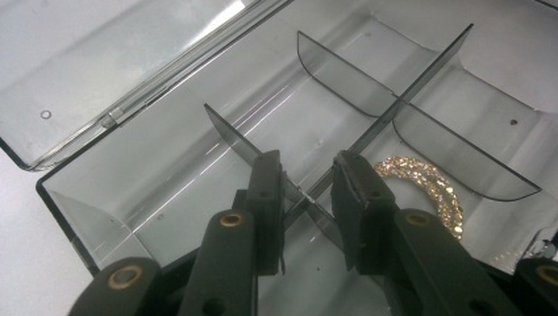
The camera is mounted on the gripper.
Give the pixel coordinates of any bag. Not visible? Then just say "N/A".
N/A
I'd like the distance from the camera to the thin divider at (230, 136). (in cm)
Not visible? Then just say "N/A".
Approximately 12.9 cm.
